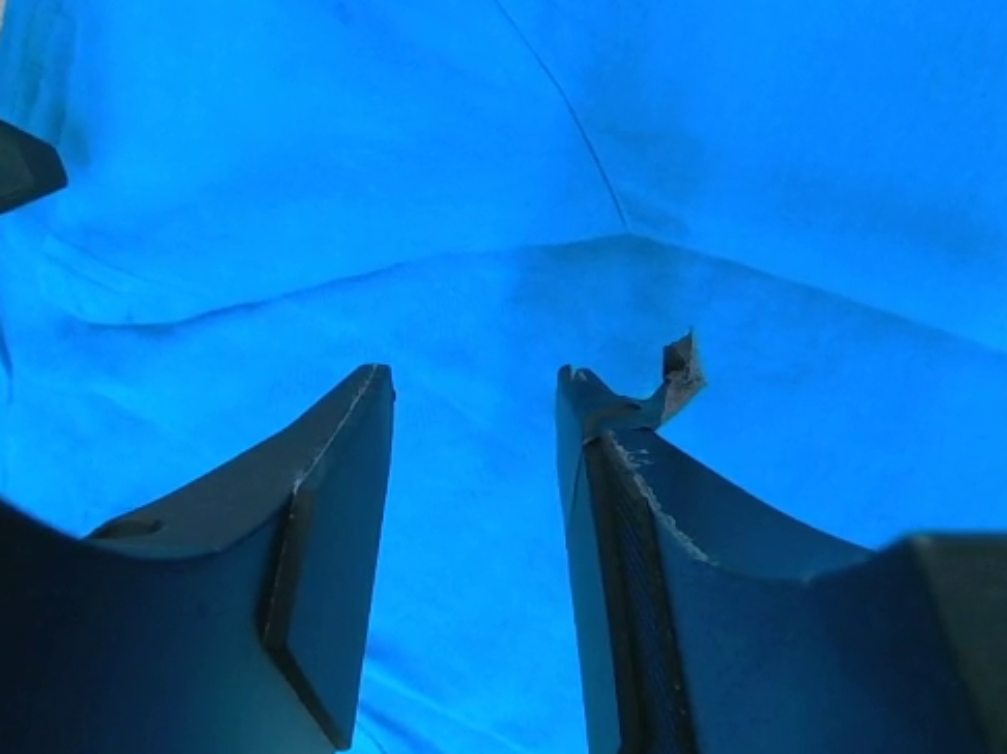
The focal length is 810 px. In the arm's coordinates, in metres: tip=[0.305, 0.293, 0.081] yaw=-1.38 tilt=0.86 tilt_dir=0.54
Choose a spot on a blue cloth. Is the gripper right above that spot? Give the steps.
Blue cloth: at (475, 98)
Where the gripper would land: (566, 347)
Error right in the image: about -0.022 m
Error up in the image: about 0.063 m
Image right, in the arm's axes = (cos(yaw), sin(yaw)) = (cos(-1.38), sin(-1.38)) = (0.190, -0.982)
Image up, in the arm's axes = (-sin(yaw), cos(yaw)) = (0.982, 0.190)
Move = error right * image right + error up * image up = -0.022 * (0.190, -0.982) + 0.063 * (0.982, 0.190) = (0.058, 0.034) m
Target = tip + move = (0.305, 0.293) + (0.058, 0.034) = (0.363, 0.327) m
Distance to move = sqrt(0.058^2 + 0.034^2) = 0.067 m
Lined up (within 0.02 m)? 0.067 >= 0.02, so no
